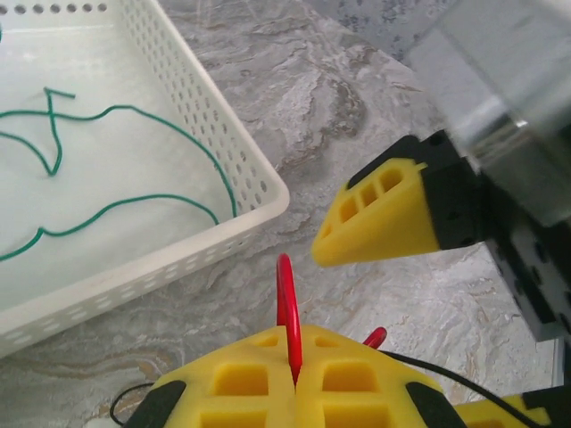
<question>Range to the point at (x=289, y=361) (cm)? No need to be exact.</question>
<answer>Approximately 7 centimetres</answer>
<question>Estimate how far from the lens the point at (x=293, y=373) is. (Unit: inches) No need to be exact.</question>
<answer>Approximately 3 inches</answer>
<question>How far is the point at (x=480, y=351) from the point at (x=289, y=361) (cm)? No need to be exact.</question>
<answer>Approximately 31 centimetres</answer>
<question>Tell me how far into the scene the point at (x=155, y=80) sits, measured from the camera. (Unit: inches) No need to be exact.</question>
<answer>Approximately 14 inches</answer>
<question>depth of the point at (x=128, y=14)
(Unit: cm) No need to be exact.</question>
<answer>Approximately 36 centimetres</answer>
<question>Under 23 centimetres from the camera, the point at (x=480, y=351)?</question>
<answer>No</answer>
